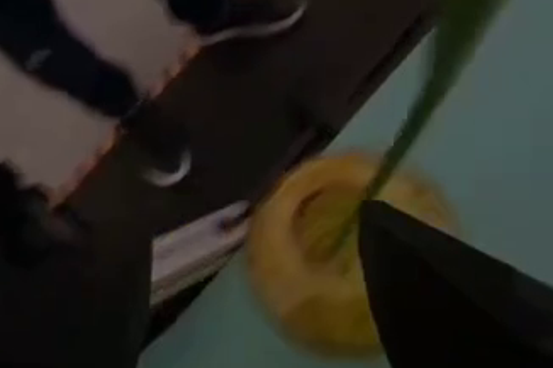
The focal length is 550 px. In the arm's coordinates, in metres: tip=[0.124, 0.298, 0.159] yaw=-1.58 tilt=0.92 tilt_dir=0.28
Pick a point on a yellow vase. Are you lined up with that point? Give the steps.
Yellow vase: at (307, 280)
Spot straight below the gripper: (327, 302)
Offset right in the image ≈ -0.005 m
Offset up in the image ≈ 0.006 m
Image right, in the arm's axes = (cos(yaw), sin(yaw)) = (cos(-1.58), sin(-1.58)) = (-0.009, -1.000)
Image up, in the arm's axes = (-sin(yaw), cos(yaw)) = (1.000, -0.009)
Move = offset right * image right + offset up * image up = -0.005 * (-0.009, -1.000) + 0.006 * (1.000, -0.009) = (0.006, 0.005) m
New position = tip + move = (0.124, 0.298) + (0.006, 0.005) = (0.130, 0.303) m
Length of the move = sqrt(0.006^2 + 0.005^2) = 0.008 m
Lined up (within 0.02 m)? 0.008 < 0.02, so yes
